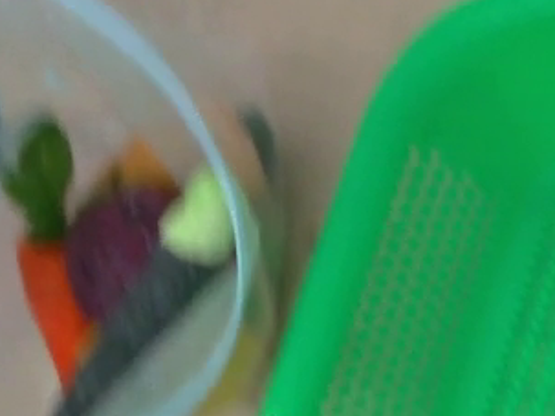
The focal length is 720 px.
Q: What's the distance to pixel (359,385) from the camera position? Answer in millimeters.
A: ~274 millimeters
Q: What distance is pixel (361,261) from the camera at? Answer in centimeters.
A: ~26.3 centimeters
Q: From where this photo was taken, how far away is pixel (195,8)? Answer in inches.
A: ~19.1 inches
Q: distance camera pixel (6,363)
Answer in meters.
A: ~0.500 meters
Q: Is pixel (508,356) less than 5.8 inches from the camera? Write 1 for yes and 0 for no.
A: 0
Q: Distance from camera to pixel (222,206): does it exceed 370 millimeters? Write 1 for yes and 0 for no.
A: 0
